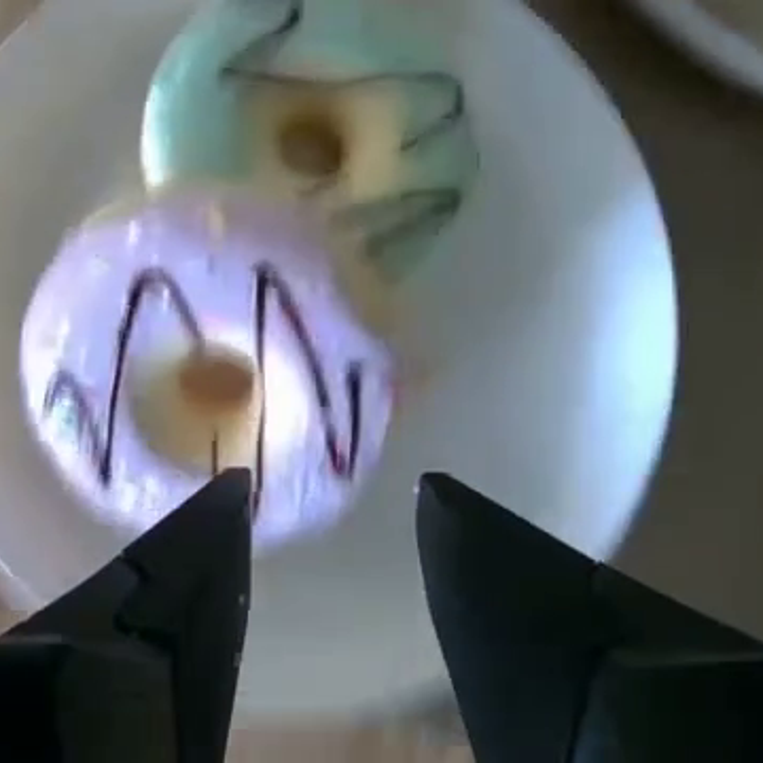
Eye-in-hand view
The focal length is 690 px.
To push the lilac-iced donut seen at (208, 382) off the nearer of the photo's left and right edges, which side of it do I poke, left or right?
Right

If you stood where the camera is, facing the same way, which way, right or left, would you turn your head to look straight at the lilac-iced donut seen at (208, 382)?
Left

